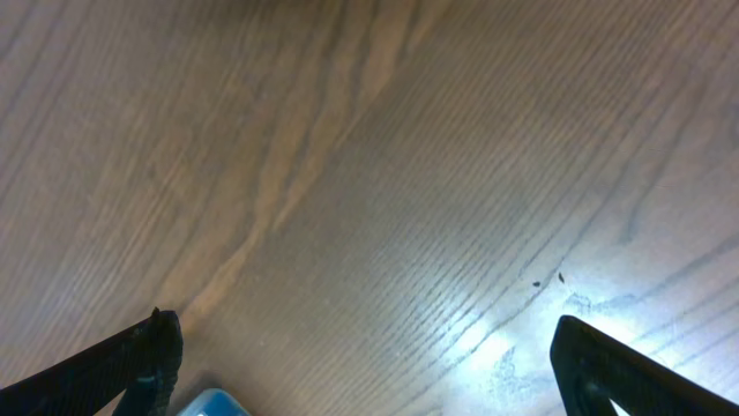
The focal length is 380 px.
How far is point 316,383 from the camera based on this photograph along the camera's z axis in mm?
293

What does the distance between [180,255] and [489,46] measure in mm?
264

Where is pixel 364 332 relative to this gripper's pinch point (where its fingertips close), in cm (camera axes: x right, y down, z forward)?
(-0.1, 5.8, 18.0)

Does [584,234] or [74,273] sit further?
[74,273]

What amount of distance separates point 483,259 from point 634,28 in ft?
0.512

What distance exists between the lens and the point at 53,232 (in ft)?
1.013

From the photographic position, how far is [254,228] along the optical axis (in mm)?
274

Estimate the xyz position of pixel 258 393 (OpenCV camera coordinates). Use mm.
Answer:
(-89, 154, 307)

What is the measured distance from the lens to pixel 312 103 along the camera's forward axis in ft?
0.806

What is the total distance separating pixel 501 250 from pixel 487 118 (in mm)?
85

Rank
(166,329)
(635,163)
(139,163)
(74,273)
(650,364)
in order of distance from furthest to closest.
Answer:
1. (74,273)
2. (139,163)
3. (635,163)
4. (166,329)
5. (650,364)

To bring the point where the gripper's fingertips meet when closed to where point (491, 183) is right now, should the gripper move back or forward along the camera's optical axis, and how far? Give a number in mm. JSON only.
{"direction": "forward", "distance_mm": 141}

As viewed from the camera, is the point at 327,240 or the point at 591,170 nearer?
the point at 591,170

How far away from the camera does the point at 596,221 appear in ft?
0.751

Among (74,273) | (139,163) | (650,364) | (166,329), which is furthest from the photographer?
(74,273)

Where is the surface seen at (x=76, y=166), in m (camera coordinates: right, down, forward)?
(-0.227, -0.031, 0.290)

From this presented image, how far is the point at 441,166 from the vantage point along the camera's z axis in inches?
9.41

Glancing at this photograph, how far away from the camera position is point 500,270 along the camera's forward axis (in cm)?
24.7

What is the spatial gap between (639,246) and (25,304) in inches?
19.18

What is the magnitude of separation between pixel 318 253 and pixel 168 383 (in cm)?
18.0

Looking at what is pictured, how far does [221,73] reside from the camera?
0.828ft

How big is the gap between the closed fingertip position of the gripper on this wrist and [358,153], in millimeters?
168

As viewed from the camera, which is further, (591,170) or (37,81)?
(37,81)

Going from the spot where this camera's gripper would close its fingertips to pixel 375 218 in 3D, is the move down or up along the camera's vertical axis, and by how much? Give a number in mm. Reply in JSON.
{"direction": "up", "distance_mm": 26}

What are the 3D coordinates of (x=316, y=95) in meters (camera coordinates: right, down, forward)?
(-0.032, -0.072, 0.244)

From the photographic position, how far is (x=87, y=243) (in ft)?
1.000

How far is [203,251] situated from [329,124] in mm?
139
